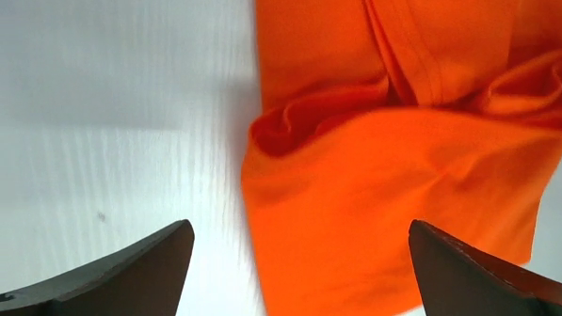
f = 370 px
Moving straight along its axis, the tool tip reaches the level of the cloth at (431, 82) after 8 cm.
To center on the cloth, the arm must translate right.
